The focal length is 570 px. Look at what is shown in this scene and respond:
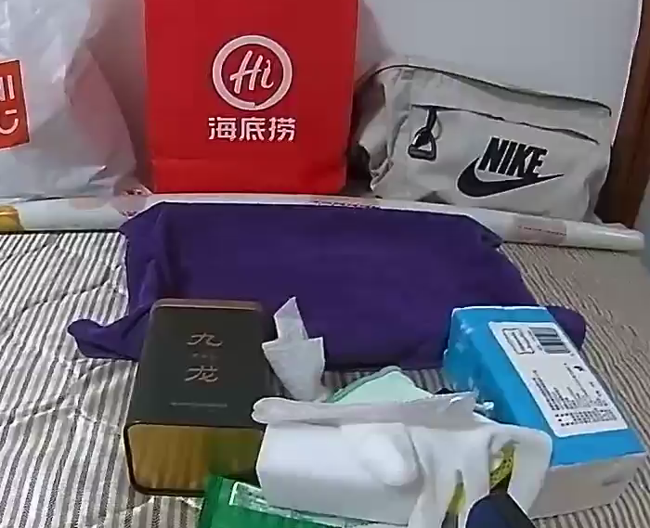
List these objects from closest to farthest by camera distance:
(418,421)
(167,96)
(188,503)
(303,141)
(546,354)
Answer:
(418,421), (188,503), (546,354), (167,96), (303,141)

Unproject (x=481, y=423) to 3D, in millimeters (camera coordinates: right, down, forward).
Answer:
(83, 80, 280)

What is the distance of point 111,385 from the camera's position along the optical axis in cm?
38.3

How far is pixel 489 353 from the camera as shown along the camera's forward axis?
37.9 centimetres

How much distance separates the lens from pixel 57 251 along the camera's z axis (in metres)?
0.530

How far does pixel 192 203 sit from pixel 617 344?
1.480 ft

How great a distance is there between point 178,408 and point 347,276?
276 millimetres

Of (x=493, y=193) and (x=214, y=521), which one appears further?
(x=493, y=193)

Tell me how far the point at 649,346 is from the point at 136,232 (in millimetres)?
539

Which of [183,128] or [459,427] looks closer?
[459,427]

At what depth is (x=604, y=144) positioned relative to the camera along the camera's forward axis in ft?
2.272

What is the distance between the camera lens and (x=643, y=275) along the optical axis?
664 mm

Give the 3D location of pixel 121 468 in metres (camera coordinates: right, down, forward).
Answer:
(-0.123, 0.125, 0.317)

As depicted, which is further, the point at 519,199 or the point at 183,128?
the point at 519,199

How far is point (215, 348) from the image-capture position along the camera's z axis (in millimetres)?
335

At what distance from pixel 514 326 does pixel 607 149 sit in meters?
0.431

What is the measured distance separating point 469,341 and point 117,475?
0.253 m

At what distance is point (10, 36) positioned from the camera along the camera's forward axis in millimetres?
472

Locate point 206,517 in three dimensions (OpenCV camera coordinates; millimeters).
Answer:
(-63, 139, 287)

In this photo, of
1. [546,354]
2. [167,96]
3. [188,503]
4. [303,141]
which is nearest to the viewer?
[188,503]

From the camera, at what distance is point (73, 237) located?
558 millimetres

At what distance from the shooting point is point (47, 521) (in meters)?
0.274

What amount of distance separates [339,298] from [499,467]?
0.796ft
